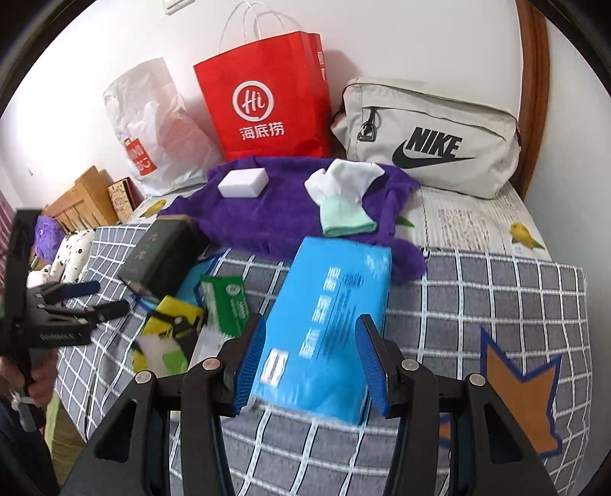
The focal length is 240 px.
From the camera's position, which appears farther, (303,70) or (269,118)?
(269,118)

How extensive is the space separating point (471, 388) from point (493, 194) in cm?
40.3

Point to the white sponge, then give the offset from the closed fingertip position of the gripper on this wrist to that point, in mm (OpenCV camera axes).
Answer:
(243, 183), offset (-116, -168, 247)

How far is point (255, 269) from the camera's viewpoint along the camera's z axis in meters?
0.289

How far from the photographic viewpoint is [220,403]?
62 millimetres

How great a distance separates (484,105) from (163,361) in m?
0.564

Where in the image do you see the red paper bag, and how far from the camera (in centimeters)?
[267, 99], 34.5 centimeters

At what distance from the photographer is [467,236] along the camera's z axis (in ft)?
0.907

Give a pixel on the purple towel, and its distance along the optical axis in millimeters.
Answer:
(275, 213), 351 millimeters

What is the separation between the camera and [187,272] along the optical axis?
30.4 centimetres

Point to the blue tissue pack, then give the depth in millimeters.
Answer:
(335, 305), 176 millimeters

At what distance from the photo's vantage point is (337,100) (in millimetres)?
426

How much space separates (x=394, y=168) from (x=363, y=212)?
107 millimetres

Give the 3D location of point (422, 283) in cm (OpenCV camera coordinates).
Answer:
(12.3, 2.6, 23.5)

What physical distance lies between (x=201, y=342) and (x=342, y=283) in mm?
130

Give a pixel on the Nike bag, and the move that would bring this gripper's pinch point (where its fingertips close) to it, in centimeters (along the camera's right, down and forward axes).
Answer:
[431, 140], offset (19.0, -22.5, 17.3)

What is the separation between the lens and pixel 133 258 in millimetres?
254

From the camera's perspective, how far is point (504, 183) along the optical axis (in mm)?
299

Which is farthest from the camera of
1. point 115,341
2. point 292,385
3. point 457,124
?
point 457,124

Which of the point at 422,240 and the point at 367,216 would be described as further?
the point at 367,216

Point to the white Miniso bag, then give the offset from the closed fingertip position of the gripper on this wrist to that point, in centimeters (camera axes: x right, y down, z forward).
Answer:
(153, 126), offset (-31.3, -30.3, 20.3)

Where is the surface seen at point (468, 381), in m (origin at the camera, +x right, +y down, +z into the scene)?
(0.056, 0.043, 0.061)

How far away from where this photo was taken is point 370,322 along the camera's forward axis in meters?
0.106
